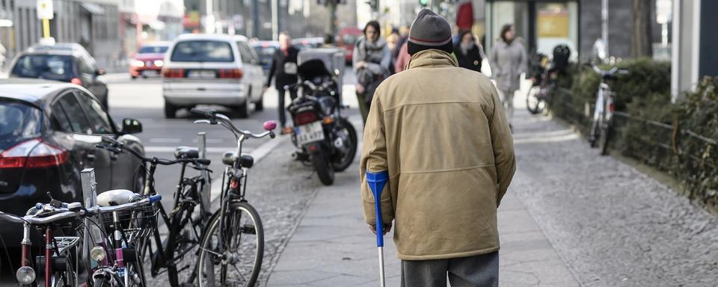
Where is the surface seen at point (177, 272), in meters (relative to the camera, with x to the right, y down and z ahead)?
(-1.05, 0.75, 6.41)

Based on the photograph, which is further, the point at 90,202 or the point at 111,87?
the point at 111,87

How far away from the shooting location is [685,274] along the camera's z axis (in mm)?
6688

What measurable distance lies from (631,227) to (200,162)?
3626mm

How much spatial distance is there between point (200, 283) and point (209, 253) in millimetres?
178

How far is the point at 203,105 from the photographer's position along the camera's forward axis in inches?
945

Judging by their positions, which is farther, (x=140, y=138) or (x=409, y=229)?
(x=140, y=138)

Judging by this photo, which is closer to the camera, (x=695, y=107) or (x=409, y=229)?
(x=409, y=229)

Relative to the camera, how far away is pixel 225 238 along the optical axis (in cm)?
616

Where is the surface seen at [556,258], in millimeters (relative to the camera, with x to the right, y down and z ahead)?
(1305, 757, 7293)

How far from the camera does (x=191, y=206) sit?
252 inches

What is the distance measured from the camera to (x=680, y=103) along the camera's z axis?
10031 millimetres

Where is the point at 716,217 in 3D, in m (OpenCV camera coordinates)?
(2.71, 0.56, 8.38)

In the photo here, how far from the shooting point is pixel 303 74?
41.3 ft

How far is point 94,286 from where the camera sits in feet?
14.9

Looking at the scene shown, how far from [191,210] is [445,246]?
2.56 m

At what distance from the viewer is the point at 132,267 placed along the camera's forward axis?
4.95m

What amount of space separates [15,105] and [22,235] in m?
1.11

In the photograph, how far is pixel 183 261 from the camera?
21.3 ft

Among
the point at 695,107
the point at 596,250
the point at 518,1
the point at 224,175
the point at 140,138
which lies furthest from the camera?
the point at 518,1

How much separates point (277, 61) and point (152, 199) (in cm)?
1348

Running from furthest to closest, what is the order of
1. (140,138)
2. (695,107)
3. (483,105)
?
1. (140,138)
2. (695,107)
3. (483,105)

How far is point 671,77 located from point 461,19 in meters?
7.13
